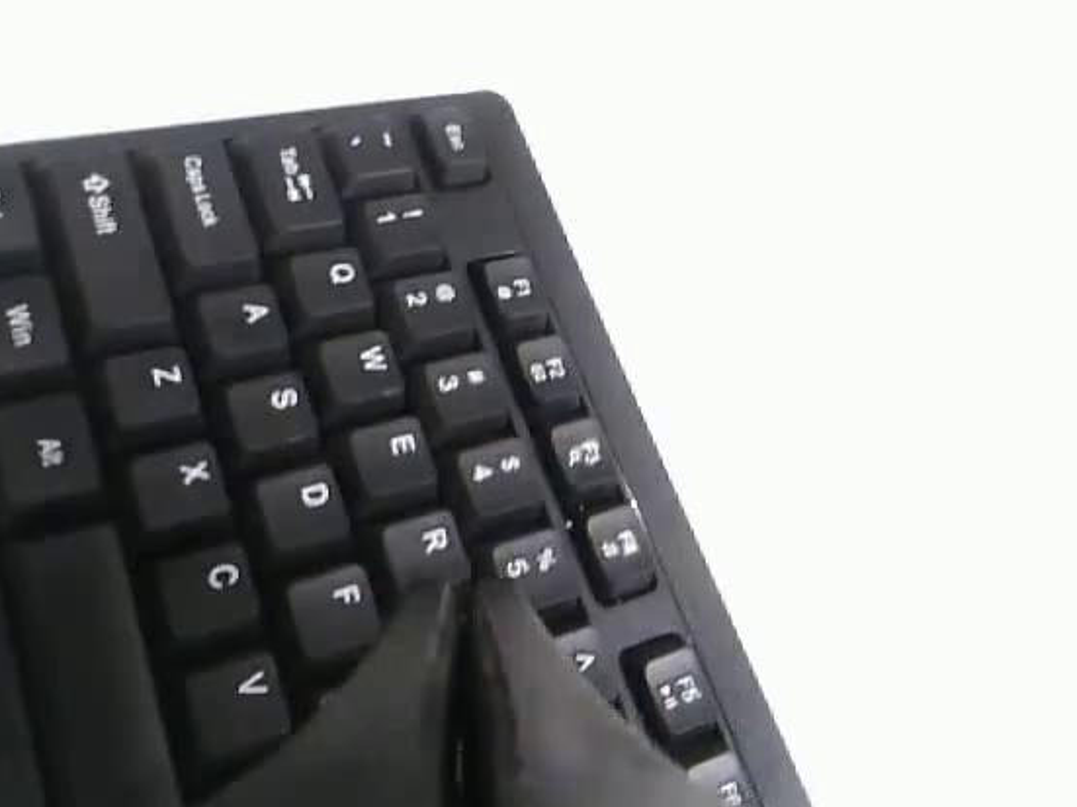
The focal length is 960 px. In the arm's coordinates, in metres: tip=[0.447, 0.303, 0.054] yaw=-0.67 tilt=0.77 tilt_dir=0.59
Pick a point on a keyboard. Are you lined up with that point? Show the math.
Keyboard: at (202, 389)
Spot straight below the gripper: (346, 732)
Offset right in the image: about -0.034 m
Offset up in the image: about 0.059 m
Image right, in the arm's axes = (cos(yaw), sin(yaw)) = (cos(-0.67), sin(-0.67)) = (0.784, -0.621)
Image up, in the arm's axes = (-sin(yaw), cos(yaw)) = (0.621, 0.784)
Move = offset right * image right + offset up * image up = -0.034 * (0.784, -0.621) + 0.059 * (0.621, 0.784) = (0.010, 0.067) m
Target = tip + move = (0.447, 0.303) + (0.010, 0.067) = (0.457, 0.370) m
Distance to move = sqrt(0.010^2 + 0.067^2) = 0.068 m
Lined up (within 0.02 m)? 0.068 >= 0.02, so no
